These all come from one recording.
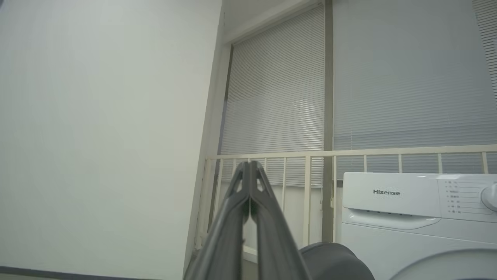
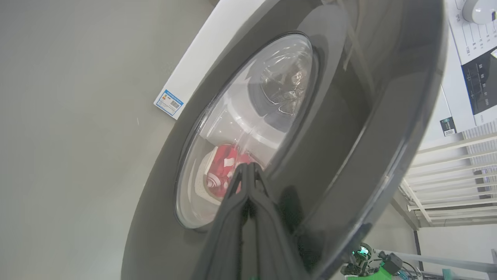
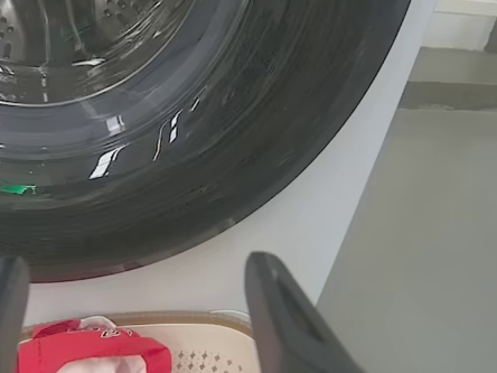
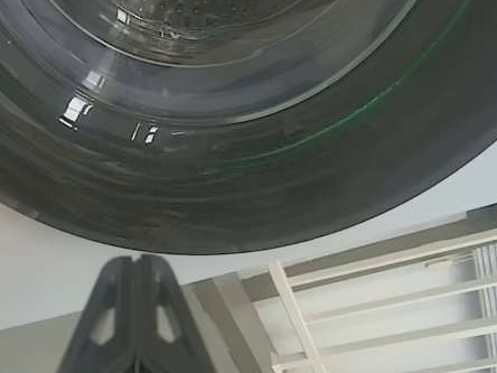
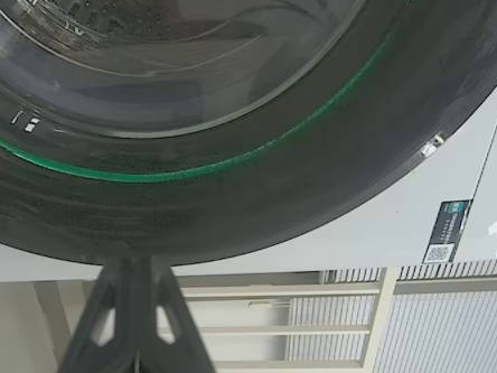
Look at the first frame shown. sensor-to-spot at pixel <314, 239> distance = 34.9 inches
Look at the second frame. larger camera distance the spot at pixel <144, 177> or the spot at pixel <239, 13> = the spot at pixel <144, 177>
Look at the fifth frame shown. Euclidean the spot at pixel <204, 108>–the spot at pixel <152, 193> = 3.0 inches
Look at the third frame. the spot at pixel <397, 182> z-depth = 47.9 inches
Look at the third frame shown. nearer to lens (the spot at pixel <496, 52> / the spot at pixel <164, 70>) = the spot at pixel <164, 70>
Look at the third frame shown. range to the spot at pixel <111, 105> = 17.0 inches
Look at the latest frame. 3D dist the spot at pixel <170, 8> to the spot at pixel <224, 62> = 2.2 inches
